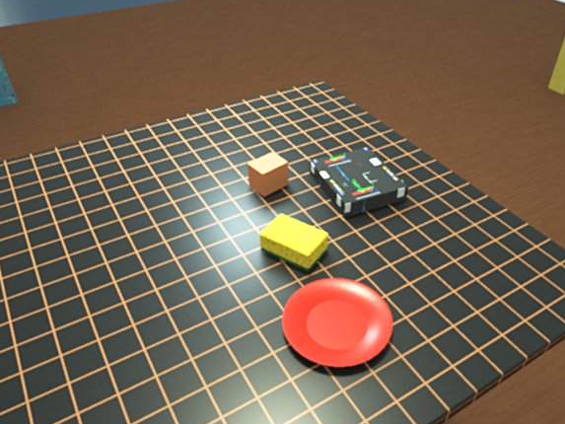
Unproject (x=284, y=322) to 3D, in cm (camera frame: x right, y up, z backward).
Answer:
(0.3, -16.5, -74.2)

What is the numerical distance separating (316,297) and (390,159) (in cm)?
44.9

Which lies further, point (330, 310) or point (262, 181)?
point (262, 181)

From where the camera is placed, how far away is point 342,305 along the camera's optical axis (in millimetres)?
779

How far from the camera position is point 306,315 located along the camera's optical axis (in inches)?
30.10

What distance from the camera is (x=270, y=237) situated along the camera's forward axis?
0.855 m

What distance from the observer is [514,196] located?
2469 mm

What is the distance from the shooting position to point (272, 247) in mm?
862

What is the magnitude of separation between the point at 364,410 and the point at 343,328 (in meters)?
0.131

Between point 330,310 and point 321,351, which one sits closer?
point 321,351

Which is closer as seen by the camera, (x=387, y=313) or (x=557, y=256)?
(x=387, y=313)

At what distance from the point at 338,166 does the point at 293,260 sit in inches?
10.70

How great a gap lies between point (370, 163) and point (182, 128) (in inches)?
18.63

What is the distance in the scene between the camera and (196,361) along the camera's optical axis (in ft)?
2.346

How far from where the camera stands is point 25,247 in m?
0.912

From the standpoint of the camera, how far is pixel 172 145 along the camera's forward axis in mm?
1167

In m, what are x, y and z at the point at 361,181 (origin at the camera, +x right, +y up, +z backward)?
(0.157, 0.060, -0.985)
